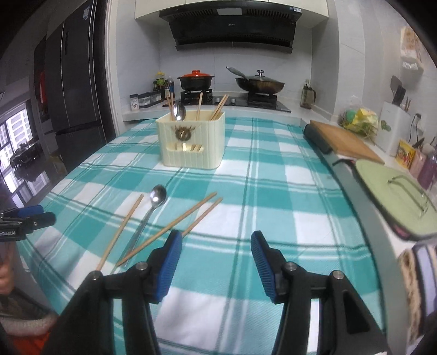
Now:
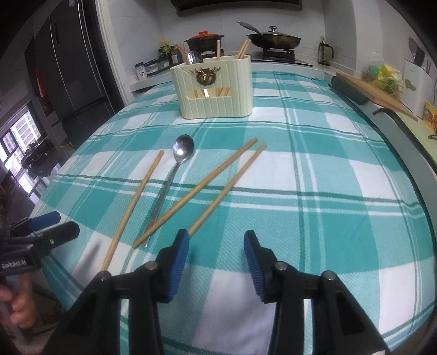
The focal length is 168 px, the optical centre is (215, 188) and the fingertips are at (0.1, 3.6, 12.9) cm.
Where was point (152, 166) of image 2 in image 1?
[134, 206]
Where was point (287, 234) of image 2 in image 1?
[222, 269]
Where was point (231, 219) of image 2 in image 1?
[185, 255]
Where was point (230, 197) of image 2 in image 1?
[186, 239]
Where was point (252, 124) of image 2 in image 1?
[216, 178]
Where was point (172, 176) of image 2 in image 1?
[147, 217]
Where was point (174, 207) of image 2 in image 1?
[147, 241]
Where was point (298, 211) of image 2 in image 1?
[234, 253]
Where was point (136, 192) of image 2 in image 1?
[120, 225]
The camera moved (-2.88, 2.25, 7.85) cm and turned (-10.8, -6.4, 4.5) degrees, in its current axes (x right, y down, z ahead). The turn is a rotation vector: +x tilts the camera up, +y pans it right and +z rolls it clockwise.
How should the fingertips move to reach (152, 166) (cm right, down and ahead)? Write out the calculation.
Match in image 1: (134, 206)
Lens distortion: too large to triangulate
Depth by eye ≈ 24.8 cm
Right of the camera ≈ -9.8 cm
Down from the camera ≈ -3.5 cm
Offset = (right, down, depth) - fingertips = (-9.8, -3.5, 24.8) - (0.1, 3.6, 12.9) = (-9.9, -7.1, 11.9) cm
Between the fingers? no
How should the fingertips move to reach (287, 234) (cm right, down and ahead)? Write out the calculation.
Match in image 1: (222, 269)
Lens distortion: too large to triangulate
Depth by eye ≈ 15.0 cm
Right of the camera ≈ 7.0 cm
Down from the camera ≈ 4.5 cm
Offset = (right, down, depth) - fingertips = (7.0, 4.5, 15.0) - (0.1, 3.6, 12.9) = (6.9, 0.9, 2.1) cm
Between the fingers? no
